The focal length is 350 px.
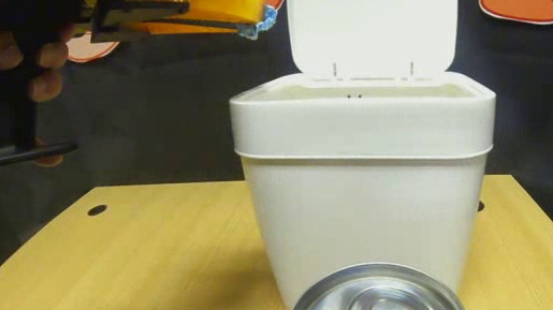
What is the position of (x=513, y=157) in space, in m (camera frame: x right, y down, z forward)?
(0.487, -0.011, 0.596)

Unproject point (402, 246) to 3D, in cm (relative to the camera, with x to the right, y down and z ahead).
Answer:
(9.6, 8.0, 24.5)

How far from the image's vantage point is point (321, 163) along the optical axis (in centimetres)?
23.8

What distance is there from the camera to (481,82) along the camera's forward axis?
0.536m

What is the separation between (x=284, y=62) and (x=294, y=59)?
215 millimetres

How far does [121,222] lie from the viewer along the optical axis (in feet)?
2.227

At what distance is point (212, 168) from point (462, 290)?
605 mm

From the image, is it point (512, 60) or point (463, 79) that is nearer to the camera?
point (463, 79)

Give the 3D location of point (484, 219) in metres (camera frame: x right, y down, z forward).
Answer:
(0.340, 0.115, 0.482)

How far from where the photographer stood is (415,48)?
1.152 ft

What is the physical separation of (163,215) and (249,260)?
0.277m

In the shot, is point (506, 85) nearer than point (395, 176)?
No

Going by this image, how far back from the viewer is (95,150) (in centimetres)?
83.4

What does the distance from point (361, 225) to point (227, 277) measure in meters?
0.285

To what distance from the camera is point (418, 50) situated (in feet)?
1.151

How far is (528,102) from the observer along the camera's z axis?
525 mm

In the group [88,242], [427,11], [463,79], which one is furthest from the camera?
[88,242]

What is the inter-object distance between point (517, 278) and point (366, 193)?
291mm

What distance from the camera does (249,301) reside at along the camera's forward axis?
1.316 feet

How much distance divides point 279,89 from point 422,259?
23.2 cm

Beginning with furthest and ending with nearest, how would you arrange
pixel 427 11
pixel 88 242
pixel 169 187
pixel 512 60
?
pixel 169 187, pixel 88 242, pixel 512 60, pixel 427 11

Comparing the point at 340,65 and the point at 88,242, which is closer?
the point at 340,65

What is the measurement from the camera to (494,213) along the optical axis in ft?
1.610
